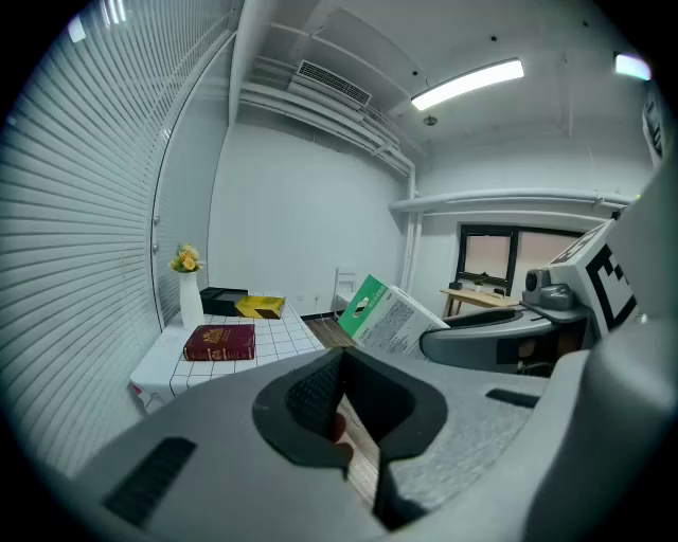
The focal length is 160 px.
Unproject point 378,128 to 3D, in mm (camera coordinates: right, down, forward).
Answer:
(581, -2109, 1893)

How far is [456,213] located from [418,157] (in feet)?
4.451

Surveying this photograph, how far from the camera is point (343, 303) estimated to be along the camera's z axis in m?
2.649

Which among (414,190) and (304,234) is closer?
(304,234)

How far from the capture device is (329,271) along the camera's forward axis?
242.6 cm

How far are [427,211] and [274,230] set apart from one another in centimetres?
265.0

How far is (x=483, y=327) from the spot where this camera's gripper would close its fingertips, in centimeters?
9.9

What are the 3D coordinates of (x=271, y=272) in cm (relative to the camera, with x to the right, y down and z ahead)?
(-86.8, 3.5, 195.7)

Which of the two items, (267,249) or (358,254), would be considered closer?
(267,249)

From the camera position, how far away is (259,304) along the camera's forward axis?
0.872 m

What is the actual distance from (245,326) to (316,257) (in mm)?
1781

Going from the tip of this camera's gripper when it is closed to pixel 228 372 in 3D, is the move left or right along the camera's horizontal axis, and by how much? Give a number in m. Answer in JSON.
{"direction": "left", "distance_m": 0.326}

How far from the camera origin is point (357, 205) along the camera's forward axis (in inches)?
98.70

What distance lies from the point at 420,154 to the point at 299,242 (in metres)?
2.785

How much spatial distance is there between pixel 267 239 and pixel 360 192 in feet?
5.479

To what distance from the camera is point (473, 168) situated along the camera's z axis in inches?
73.19

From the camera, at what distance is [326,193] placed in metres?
2.194

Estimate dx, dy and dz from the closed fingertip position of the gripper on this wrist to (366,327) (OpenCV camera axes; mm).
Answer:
(19, 5, 46)

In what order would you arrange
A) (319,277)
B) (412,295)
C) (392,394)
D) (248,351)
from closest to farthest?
(392,394) < (248,351) < (319,277) < (412,295)

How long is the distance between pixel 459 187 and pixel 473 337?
3064 millimetres

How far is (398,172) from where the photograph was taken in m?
2.910

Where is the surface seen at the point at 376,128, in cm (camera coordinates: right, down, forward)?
(55.1, -211.3, 190.0)

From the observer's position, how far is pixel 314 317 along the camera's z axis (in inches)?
95.33

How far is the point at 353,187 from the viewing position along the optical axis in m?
2.410

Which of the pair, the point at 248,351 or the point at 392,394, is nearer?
the point at 392,394

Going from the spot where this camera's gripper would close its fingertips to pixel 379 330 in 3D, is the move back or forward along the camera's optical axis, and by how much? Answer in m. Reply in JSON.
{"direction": "forward", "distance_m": 0.038}

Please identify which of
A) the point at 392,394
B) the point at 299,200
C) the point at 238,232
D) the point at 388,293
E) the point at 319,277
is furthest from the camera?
the point at 319,277
